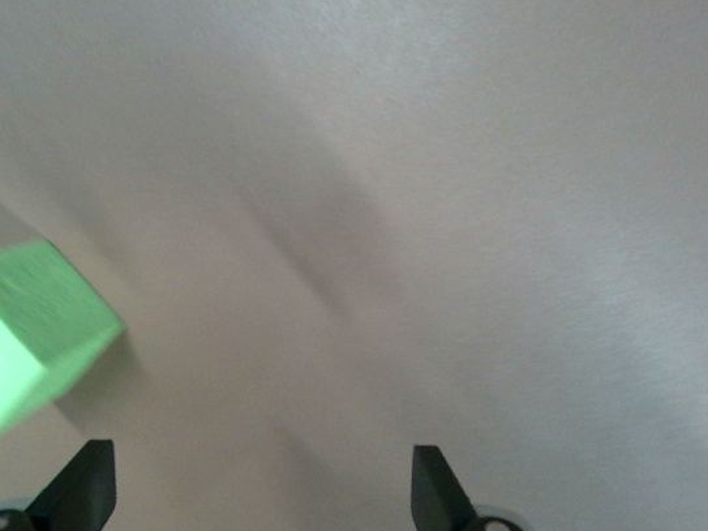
the green block left/right of gripper: left
the green block depth value (m): 0.208
